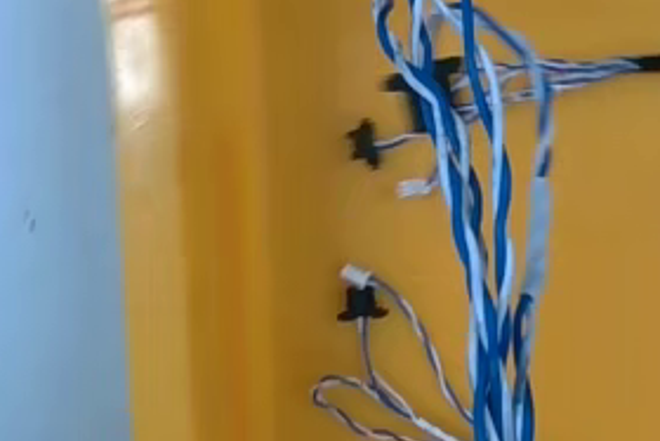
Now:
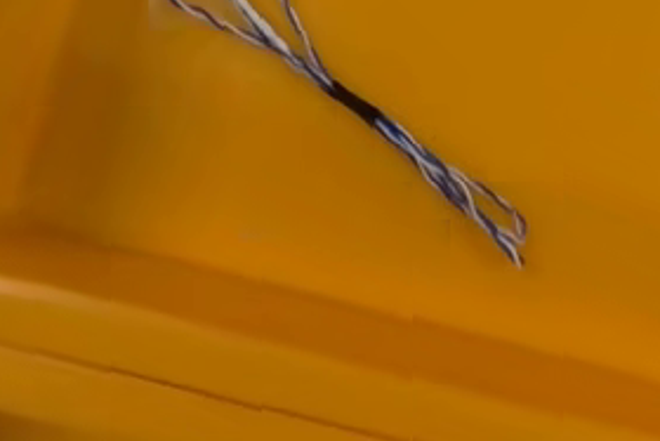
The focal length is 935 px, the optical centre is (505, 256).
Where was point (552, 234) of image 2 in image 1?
out of view
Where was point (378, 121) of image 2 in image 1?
out of view
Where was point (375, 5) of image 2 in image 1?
[537, 384]
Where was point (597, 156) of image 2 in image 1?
out of view
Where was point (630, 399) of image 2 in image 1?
out of view
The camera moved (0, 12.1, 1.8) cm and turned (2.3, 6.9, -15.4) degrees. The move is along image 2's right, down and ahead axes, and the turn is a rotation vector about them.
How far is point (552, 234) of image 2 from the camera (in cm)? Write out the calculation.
Match in image 1: out of view, so can't triangulate
Depth ≈ 28.1 cm
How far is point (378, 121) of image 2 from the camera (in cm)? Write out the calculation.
Match in image 1: out of view, so can't triangulate
Depth ≈ 27.1 cm
